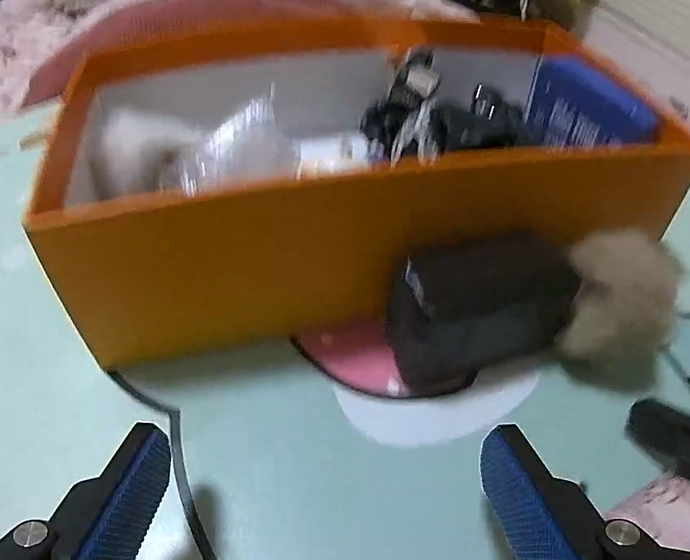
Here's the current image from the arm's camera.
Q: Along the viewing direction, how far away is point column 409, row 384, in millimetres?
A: 149 mm.
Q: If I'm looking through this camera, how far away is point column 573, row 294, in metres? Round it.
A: 0.14 m.
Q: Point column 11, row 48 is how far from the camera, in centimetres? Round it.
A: 66 cm.
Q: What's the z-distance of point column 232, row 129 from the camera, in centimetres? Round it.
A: 16 cm.
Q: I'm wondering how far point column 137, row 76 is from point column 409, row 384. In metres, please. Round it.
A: 0.17 m.
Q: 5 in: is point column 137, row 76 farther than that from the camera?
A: Yes.
